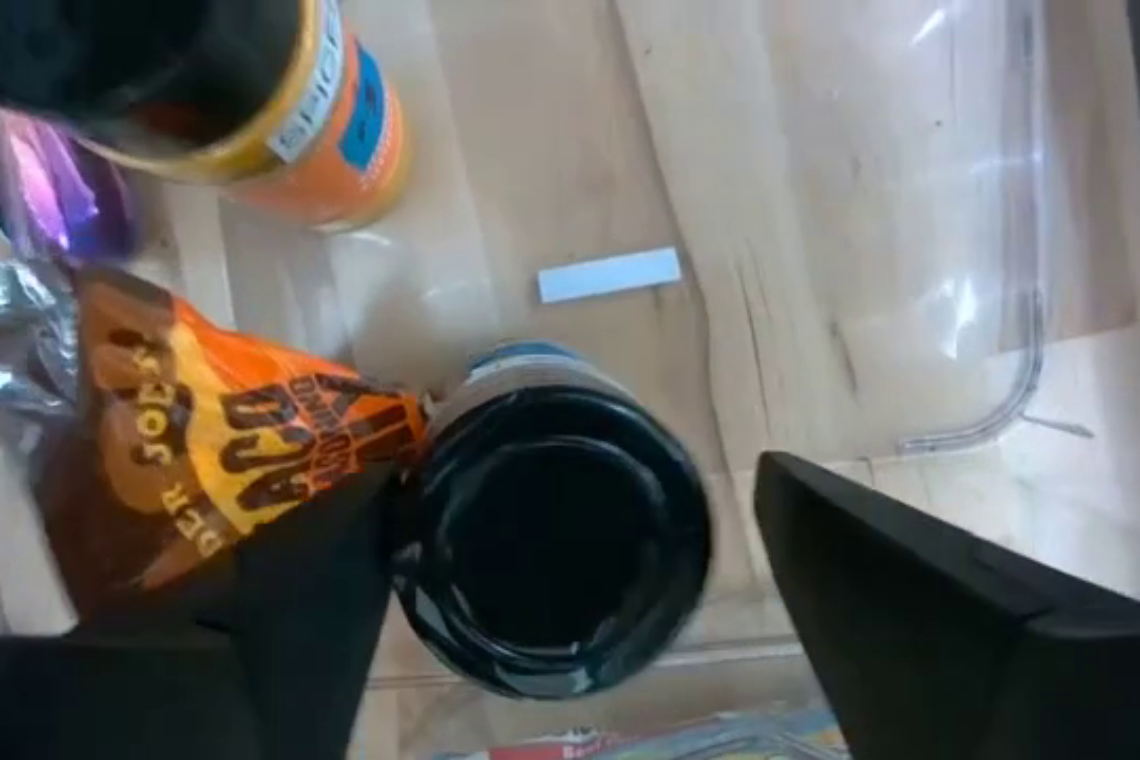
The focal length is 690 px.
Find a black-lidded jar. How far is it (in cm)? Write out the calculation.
Position in the image: (556, 537)
Edges: (456, 670), (640, 407)
Size in pixels = sqrt((640 - 456)**2 + (670 - 407)**2) = 321 px
True size ~ 4.4 cm
Distance from the camera = focal length * true size / size in pixels = 690 * 4.4 / 321 = 9.5 cm
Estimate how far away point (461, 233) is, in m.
0.197
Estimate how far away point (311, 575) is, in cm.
6.9
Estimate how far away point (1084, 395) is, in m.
0.194
